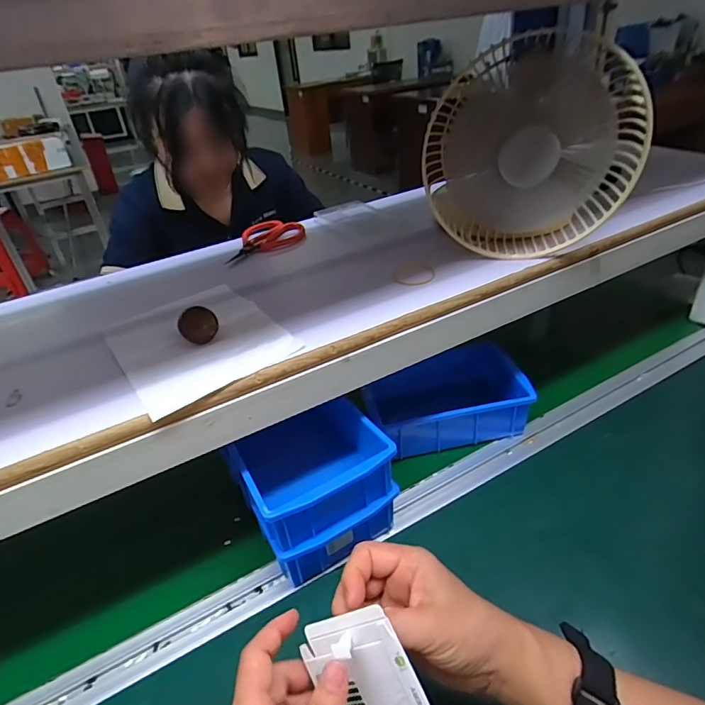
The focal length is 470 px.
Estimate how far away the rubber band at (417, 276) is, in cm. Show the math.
Edge pixels: (395, 274), (435, 274)
Physical size ≈ 4.2 cm
Apparent size = 435 - 395 = 40 px
Depth = focal length · physical size / apparent size = 470 · 4.2 / 40 = 49.4 cm
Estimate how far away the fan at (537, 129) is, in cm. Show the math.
Edge pixels: (422, 144), (651, 142)
Physical size ≈ 22.8 cm
Apparent size = √((651 - 422)² + (144 - 142)²) = 229 px
Depth = focal length · physical size / apparent size = 470 · 22.8 / 229 = 46.8 cm
